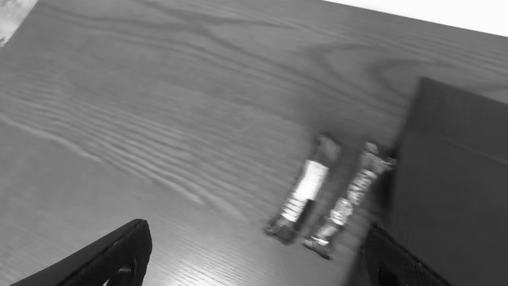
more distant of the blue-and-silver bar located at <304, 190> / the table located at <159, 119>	The table
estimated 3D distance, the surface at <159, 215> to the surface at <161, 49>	25.5 cm
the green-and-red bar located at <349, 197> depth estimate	28.0 cm
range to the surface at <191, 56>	39.7 cm
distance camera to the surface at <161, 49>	40.8 cm
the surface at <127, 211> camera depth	33.3 cm
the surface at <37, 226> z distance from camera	34.1 cm
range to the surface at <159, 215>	32.7 cm
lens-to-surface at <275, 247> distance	30.0 cm
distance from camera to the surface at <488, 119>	31.7 cm
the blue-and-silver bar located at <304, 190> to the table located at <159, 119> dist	22.7 cm
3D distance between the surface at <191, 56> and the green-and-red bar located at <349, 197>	30.4 cm
